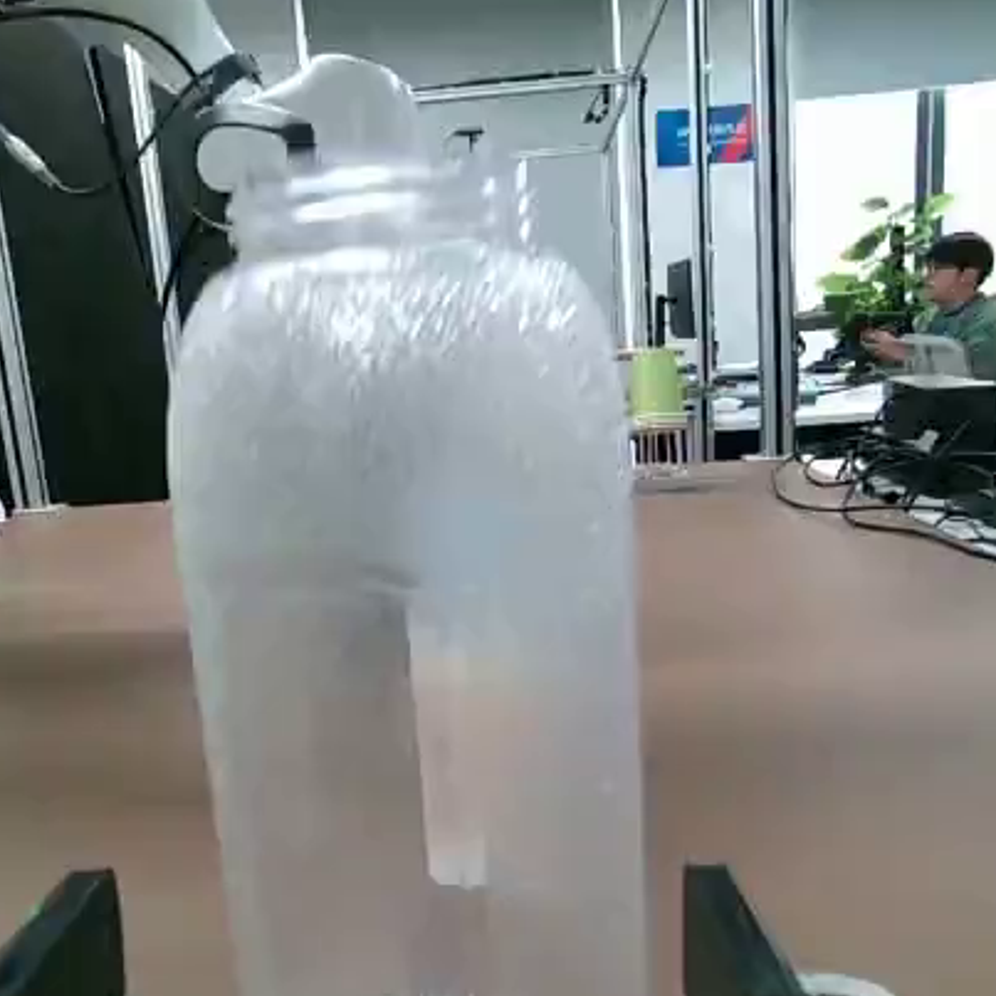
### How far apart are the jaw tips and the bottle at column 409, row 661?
I'd put it at 35 millimetres.

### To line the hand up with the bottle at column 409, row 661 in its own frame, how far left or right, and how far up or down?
Move the gripper 1 millimetre to the left and 33 millimetres up.

